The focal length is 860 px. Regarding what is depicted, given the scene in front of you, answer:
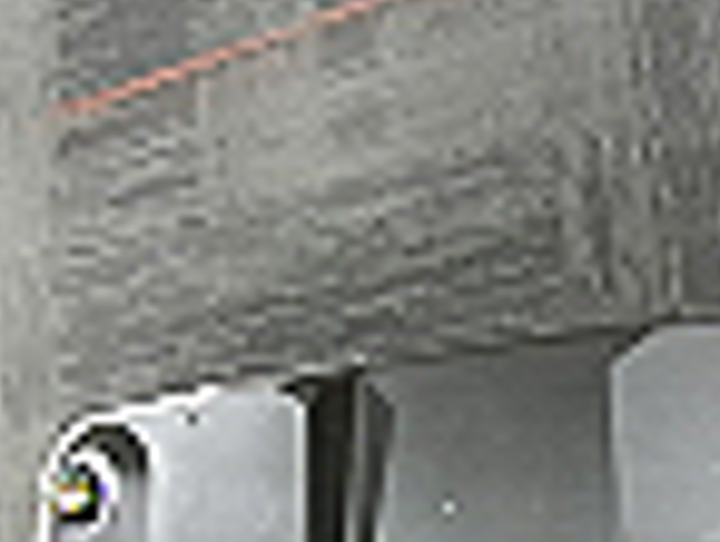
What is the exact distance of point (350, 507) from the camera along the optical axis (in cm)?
53.1

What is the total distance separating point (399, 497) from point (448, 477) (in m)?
0.035

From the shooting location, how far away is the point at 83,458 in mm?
613

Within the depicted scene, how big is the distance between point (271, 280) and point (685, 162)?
0.426 meters

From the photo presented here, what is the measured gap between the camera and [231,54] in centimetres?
97.0

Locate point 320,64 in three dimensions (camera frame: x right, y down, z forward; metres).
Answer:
(-0.036, -0.209, 0.904)

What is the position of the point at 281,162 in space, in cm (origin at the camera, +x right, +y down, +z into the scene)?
(-7.7, -11.0, 91.4)

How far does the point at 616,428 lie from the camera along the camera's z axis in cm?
42.3

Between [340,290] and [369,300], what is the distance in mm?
36

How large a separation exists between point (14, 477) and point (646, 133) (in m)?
0.817

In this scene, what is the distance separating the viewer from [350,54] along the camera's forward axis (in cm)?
88.7

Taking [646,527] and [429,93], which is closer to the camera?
[646,527]

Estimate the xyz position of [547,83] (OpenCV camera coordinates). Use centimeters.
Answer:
(16.8, -16.7, 76.6)

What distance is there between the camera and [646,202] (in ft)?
2.303

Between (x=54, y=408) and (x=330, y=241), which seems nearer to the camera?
(x=330, y=241)

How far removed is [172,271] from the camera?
38.30 inches

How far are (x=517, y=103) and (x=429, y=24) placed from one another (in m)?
0.129

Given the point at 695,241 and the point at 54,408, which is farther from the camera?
the point at 54,408

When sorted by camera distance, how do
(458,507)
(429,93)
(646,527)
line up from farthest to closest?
(429,93) > (458,507) > (646,527)

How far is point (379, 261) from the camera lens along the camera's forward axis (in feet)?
2.738

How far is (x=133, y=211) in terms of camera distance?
1016 millimetres

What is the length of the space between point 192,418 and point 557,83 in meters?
0.428

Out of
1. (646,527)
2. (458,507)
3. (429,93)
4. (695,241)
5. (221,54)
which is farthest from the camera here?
(221,54)
